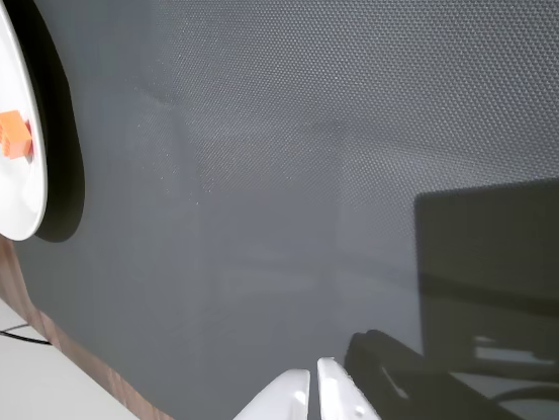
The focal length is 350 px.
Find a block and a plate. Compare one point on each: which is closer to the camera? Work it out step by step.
Block: pixel (13, 134), depth: about 21.1 cm
Plate: pixel (9, 185), depth: about 26.5 cm
Depths: 21.1 < 26.5
Closer to the camera: block
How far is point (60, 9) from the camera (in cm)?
17.7
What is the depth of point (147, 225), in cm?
19.5
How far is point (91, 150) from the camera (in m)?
0.204
